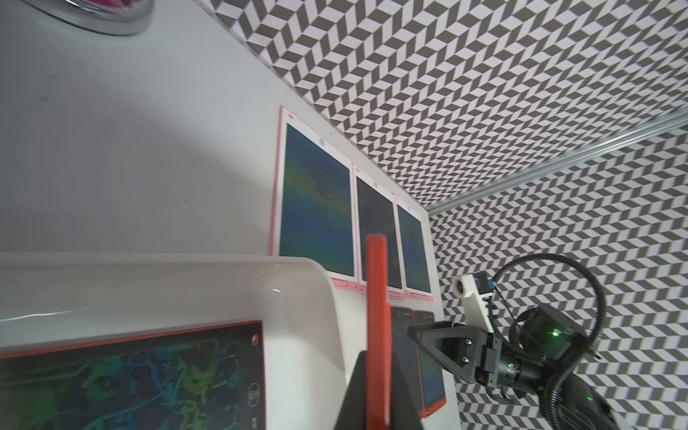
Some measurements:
* **the surface at [139, 149] distance from viewpoint:** 27.5 cm.
* **the surface at [102, 99] z distance from camera:** 26.2 cm.
* **viewer distance to the surface at [432, 270]:** 84.1 cm.
* **direct distance the surface at [139, 149]–the surface at [189, 142]:** 5.6 cm.
* **camera depth of the surface at [189, 142]:** 32.2 cm.
* **the surface at [259, 408] or the surface at [504, 279] nearer camera:** The surface at [259, 408].
* **viewer distance to the surface at [296, 203]:** 43.3 cm.
